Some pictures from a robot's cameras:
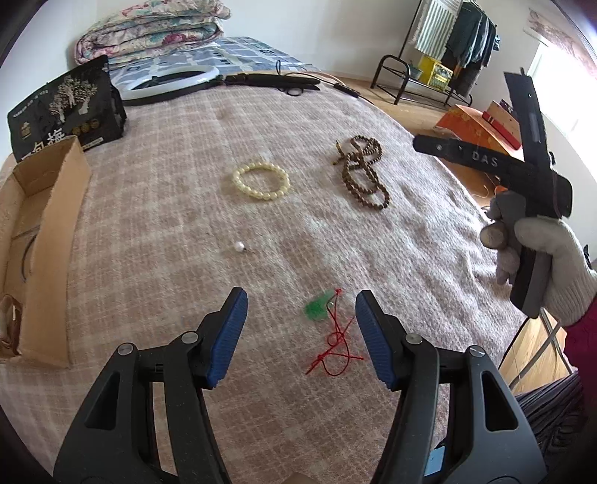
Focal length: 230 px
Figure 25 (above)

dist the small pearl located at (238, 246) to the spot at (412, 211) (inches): 8.2
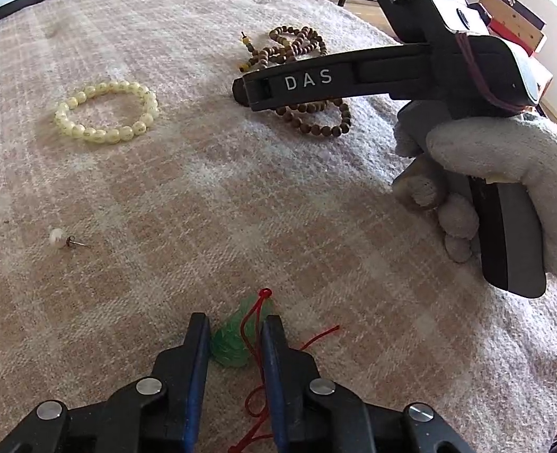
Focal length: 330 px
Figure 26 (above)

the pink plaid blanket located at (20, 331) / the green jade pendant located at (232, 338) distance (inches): 3.3
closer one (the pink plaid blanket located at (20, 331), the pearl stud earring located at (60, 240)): pink plaid blanket
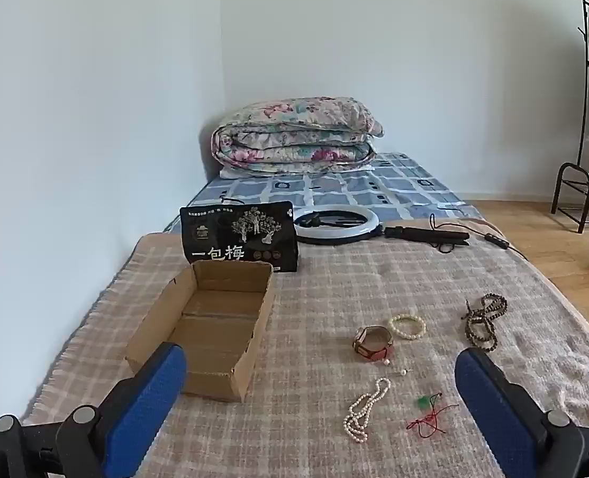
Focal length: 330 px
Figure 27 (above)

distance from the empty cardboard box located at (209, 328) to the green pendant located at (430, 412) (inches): 14.0
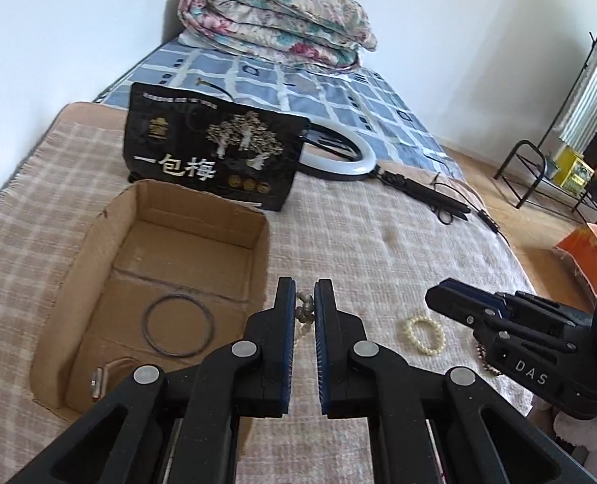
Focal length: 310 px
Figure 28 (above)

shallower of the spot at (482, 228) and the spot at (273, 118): spot at (273, 118)
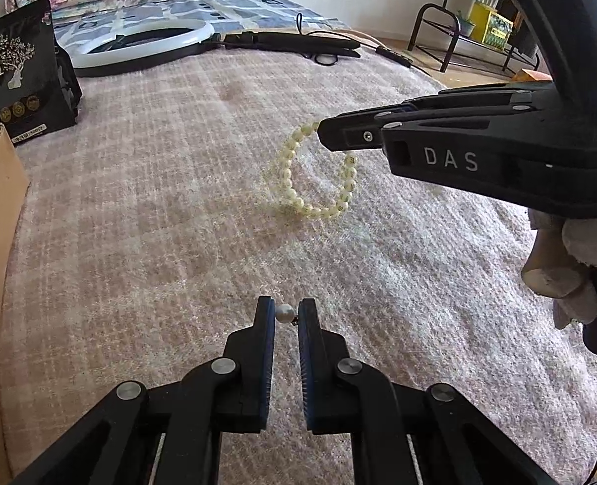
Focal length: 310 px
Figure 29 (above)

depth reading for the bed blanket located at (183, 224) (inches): 7.3
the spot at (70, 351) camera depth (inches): 4.9
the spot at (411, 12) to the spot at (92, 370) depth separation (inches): 56.6
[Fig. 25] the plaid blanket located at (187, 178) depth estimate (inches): 8.9
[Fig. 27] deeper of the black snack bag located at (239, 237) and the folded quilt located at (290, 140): folded quilt
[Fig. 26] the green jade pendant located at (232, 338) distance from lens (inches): 4.5
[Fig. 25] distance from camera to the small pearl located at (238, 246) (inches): 7.4
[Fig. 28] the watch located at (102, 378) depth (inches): 7.8
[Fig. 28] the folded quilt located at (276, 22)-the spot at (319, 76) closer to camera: folded quilt located at (276, 22)
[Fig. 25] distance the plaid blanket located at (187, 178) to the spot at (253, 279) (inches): 5.4
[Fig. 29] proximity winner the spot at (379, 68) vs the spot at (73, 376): spot at (73, 376)
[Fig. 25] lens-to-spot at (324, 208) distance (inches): 9.3
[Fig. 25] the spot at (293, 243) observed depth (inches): 8.1
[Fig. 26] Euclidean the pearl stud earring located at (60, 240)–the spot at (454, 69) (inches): 6.7
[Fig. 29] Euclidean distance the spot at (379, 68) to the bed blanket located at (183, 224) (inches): 15.4
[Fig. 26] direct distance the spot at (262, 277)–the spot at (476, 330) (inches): 4.7
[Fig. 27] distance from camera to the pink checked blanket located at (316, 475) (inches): 11.0
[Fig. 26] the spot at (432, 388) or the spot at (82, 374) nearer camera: spot at (82, 374)
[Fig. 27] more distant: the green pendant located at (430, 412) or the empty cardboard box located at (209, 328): empty cardboard box
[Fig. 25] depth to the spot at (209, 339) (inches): 2.8
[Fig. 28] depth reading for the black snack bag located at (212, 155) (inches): 14.8
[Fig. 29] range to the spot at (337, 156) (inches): 9.8
